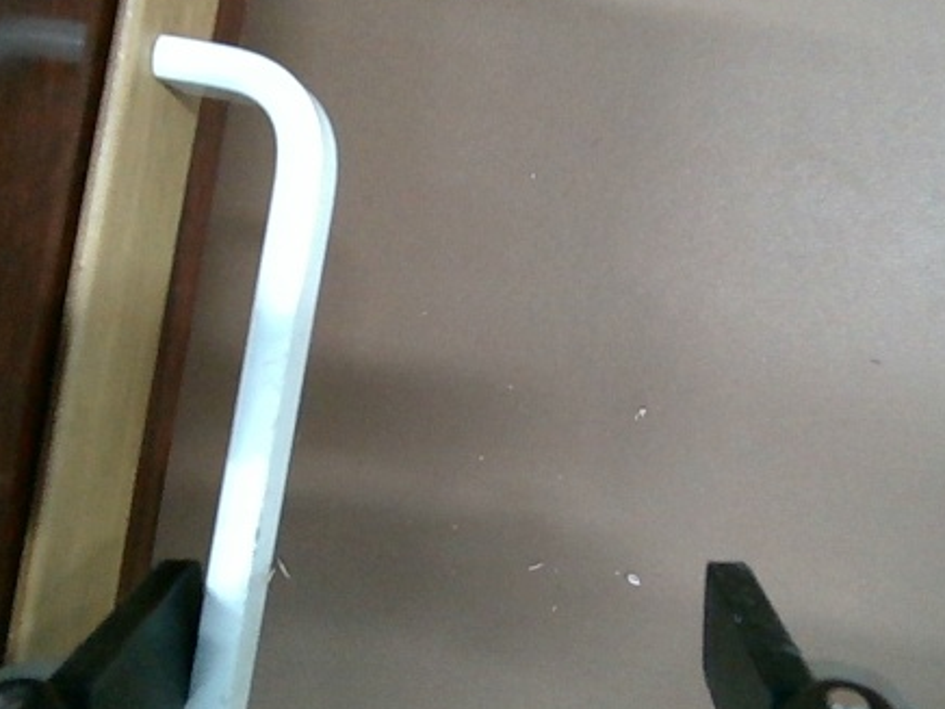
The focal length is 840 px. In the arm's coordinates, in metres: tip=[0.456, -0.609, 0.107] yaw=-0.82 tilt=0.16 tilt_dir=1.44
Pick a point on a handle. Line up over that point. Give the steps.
Handle: pixel (222, 72)
Where the gripper would land: (517, 487)
Error right in the picture ~ -0.030 m
Error up in the picture ~ 0.097 m
Picture right, in the arm's axes = (cos(yaw), sin(yaw)) = (cos(-0.82), sin(-0.82)) = (0.682, -0.731)
Picture up, in the arm's axes = (-sin(yaw), cos(yaw)) = (0.731, 0.682)
Move = error right * picture right + error up * picture up = -0.030 * (0.682, -0.731) + 0.097 * (0.731, 0.682) = (0.050, 0.088) m
Target = tip + move = (0.456, -0.609) + (0.050, 0.088) = (0.506, -0.521) m
Distance to move = sqrt(0.050**2 + 0.088**2) = 0.101 m
Lined up before moving (within 0.02 m)? 0.101 >= 0.02, so no
